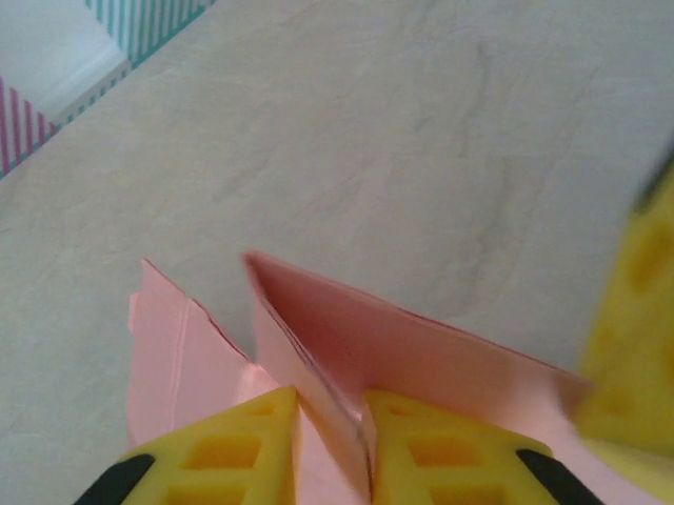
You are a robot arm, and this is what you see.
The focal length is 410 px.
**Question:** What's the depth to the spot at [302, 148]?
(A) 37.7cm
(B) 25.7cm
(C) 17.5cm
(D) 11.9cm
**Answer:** B

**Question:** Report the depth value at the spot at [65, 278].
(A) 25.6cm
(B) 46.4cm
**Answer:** A

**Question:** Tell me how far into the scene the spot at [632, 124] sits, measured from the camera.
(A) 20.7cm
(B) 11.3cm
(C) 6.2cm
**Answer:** A

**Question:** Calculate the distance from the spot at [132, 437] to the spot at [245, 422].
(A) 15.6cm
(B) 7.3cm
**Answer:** A

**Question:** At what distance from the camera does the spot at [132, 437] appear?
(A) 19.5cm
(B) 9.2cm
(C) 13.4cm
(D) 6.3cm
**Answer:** A

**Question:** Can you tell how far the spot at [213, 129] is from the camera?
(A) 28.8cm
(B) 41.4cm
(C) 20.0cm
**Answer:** A

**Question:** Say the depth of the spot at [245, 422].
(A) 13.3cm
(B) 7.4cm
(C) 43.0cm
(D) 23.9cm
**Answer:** B

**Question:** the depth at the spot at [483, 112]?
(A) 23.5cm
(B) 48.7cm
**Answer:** A

